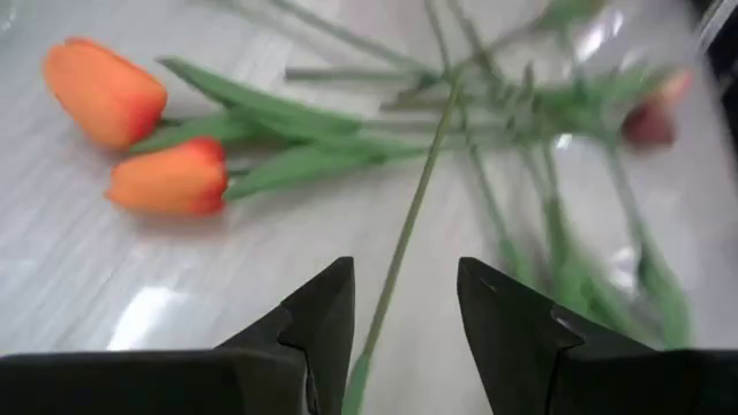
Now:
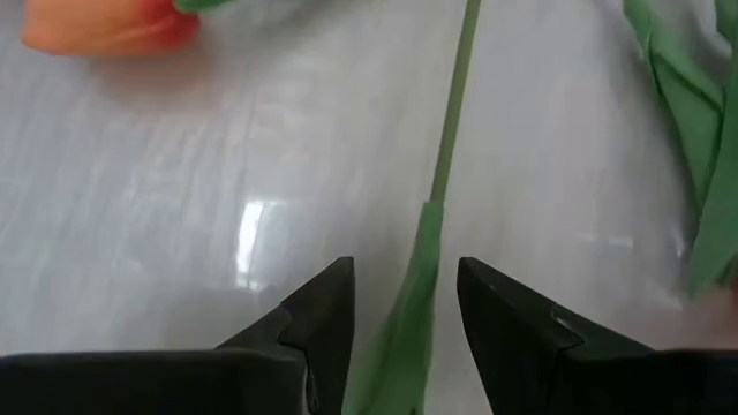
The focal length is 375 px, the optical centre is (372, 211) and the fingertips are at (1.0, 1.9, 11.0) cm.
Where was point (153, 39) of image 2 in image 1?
[197, 209]
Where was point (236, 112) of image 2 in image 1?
[232, 256]
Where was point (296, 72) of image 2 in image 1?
[280, 232]
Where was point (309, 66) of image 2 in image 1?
[288, 230]
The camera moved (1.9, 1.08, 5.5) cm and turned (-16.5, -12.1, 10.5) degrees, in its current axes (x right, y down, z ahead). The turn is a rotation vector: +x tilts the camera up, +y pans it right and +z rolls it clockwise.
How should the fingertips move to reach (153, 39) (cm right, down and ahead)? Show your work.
Match in image 1: (197, 209)
Lens distortion: small
Without the rotation = (197, 209) rotated by (16.5, 12.1, -10.5) degrees = (275, 127)
Disparity in x = 275 - 153 = 122 px
Pixels from centre = 275 - 372 = -97 px
Depth = (focal length × move right - pixels from centre × move ahead) / disparity = (375 × 1.9 - (-97) × 5.5) / 122 = (712.5 - (-533.5)) / 122 = 1246 / 122 = 10.2 cm
Right of the camera = (x - centre x) × depth / focal length = (153 - 372) × 10.2 / 375 = -6.0 cm
Down from the camera = (y - centre y) × depth / focal length = (39 - 211) × 10.2 / 375 = -4.7 cm
From the fingertips = (right, down, depth) - fingertips = (-6.0, -4.7, 10.2) - (1.0, 1.9, 11.0) = (-7.0, -6.6, -0.8) cm
Would the fingertips close on that exact spot? no
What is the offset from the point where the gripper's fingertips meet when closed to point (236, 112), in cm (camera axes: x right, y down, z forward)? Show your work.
Match in image 1: (232, 256)
Lens distortion: small
Without the rotation = (232, 256) rotated by (16.5, 12.1, -10.5) degrees = (317, 164)
Disparity in x = 317 - 236 = 81 px
Pixels from centre = 317 - 372 = -55 px
Depth = (focal length × move right - pixels from centre × move ahead) / disparity = (375 × 1.9 - (-55) × 5.5) / 81 = (712.5 - (-302.5)) / 81 = 1015 / 81 = 12.5 cm
Right of the camera = (x - centre x) × depth / focal length = (236 - 372) × 12.5 / 375 = -4.5 cm
Down from the camera = (y - centre y) × depth / focal length = (112 - 211) × 12.5 / 375 = -3.3 cm
From the fingertips = (right, down, depth) - fingertips = (-4.5, -3.3, 12.5) - (1.0, 1.9, 11.0) = (-5.5, -5.2, 1.5) cm
Would the fingertips close on that exact spot? no
